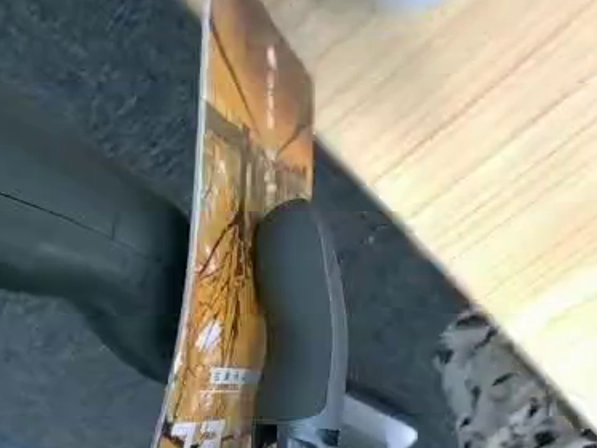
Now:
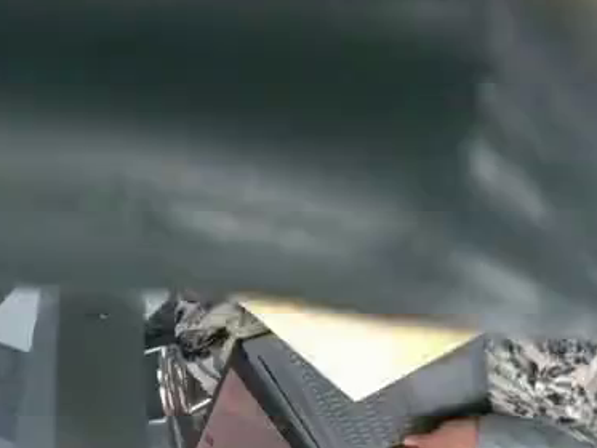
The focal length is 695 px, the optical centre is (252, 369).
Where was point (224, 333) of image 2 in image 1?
out of view
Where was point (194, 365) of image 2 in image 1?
out of view
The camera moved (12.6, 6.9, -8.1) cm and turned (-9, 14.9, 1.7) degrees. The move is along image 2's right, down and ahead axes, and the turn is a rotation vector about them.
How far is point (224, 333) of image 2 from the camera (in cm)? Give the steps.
Same point in image 1: out of view, so can't triangulate
Depth by eye ≈ 76.9 cm
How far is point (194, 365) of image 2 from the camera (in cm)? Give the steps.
Same point in image 1: out of view, so can't triangulate
Depth by eye ≈ 78.8 cm
